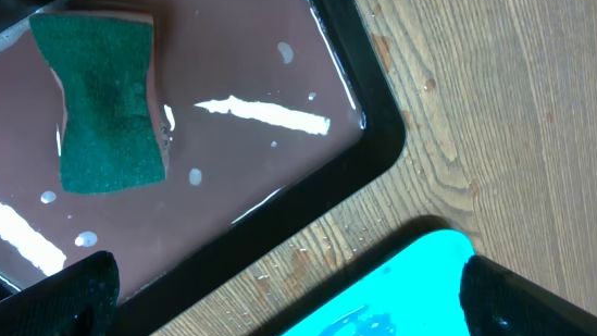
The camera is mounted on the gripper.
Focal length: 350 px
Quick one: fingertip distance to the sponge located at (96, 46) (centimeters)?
14.2 centimetres
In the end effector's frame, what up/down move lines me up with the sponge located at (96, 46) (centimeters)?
4.1 centimetres up
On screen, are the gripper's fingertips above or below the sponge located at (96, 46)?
below
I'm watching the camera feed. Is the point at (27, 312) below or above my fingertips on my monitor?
below
